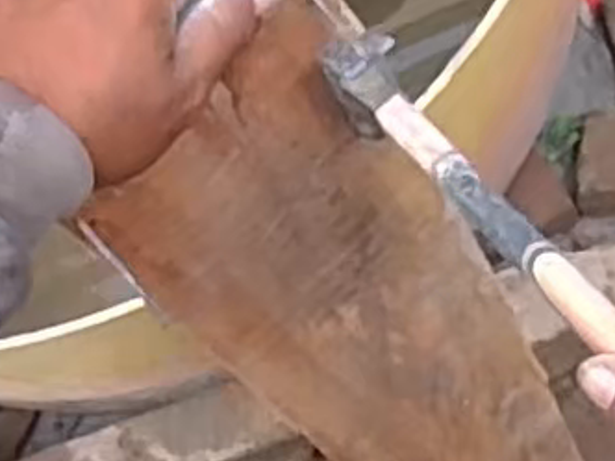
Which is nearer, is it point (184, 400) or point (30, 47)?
point (30, 47)

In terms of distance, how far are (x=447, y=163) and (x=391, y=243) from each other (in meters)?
0.187

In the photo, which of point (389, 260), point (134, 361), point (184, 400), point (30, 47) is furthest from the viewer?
point (184, 400)

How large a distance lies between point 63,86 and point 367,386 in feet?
1.337

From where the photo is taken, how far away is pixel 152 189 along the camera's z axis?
547 mm

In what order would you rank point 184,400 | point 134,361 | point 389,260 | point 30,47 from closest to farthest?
1. point 30,47
2. point 389,260
3. point 134,361
4. point 184,400

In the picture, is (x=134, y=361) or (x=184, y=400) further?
(x=184, y=400)

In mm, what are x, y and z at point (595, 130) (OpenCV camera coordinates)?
(306, -106, 1273)

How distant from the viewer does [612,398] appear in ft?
1.545

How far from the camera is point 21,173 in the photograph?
0.428m

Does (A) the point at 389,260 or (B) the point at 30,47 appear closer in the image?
(B) the point at 30,47

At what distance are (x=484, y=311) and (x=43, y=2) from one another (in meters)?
0.480

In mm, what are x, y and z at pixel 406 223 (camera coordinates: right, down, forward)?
(58, -4, 700)

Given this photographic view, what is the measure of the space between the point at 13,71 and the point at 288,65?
146mm

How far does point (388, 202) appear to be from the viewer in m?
0.677

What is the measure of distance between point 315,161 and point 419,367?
0.868ft

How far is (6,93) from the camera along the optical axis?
1.444ft

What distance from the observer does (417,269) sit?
0.741 m

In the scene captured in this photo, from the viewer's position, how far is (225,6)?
48.7 cm

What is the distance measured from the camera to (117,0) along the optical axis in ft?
1.505

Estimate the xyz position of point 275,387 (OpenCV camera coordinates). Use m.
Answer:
(-0.020, 0.097, 0.725)

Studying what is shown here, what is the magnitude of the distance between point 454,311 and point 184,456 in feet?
1.413

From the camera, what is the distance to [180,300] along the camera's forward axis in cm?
61.1
